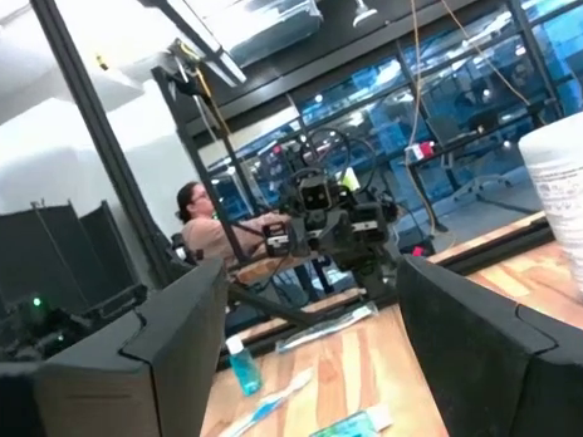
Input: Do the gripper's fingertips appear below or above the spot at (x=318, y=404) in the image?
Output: above
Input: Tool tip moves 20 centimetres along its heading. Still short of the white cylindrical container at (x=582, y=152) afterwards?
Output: yep
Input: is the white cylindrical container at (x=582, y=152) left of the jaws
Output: nope
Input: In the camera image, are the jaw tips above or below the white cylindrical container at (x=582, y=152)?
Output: below
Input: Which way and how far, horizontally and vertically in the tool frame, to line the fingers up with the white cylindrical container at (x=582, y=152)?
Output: 30.7 centimetres to the right / 3.9 centimetres down
